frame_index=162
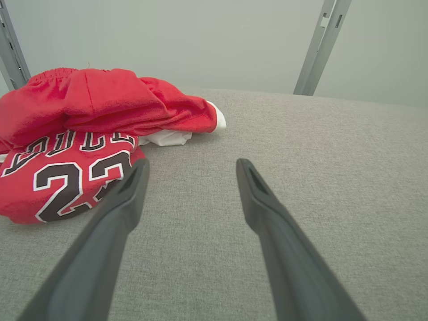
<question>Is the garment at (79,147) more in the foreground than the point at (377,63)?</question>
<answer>yes</answer>
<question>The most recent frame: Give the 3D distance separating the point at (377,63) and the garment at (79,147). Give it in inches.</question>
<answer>36.0 inches</answer>
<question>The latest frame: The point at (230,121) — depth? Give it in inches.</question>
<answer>14.0 inches</answer>
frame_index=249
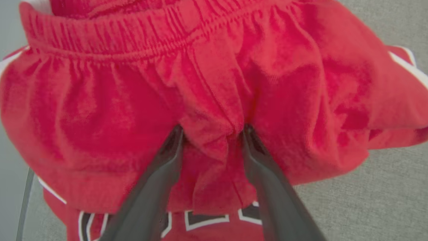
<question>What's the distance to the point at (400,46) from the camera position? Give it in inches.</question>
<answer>6.2 inches</answer>
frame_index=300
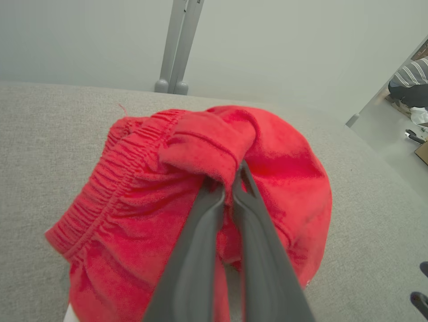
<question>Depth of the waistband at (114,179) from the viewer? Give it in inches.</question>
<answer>4.3 inches</answer>
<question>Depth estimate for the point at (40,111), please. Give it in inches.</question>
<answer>10.6 inches</answer>
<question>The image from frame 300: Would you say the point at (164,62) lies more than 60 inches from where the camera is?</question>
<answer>no</answer>
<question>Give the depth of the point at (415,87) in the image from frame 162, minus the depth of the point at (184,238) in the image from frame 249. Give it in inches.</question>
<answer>27.7 inches</answer>
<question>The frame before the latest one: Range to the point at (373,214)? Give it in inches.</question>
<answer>5.5 inches</answer>
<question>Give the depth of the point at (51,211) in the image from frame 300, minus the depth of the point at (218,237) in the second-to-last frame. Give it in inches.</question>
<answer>3.6 inches</answer>
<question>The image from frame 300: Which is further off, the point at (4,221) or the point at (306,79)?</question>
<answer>the point at (306,79)</answer>
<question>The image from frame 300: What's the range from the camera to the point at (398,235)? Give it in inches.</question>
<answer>13.6 inches</answer>
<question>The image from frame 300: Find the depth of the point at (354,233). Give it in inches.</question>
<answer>12.0 inches</answer>
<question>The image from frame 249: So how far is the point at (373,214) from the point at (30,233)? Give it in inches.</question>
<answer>12.0 inches</answer>
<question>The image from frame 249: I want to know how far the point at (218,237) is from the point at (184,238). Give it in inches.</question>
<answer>0.8 inches</answer>
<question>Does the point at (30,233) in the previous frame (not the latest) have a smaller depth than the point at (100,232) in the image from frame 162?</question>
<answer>no</answer>
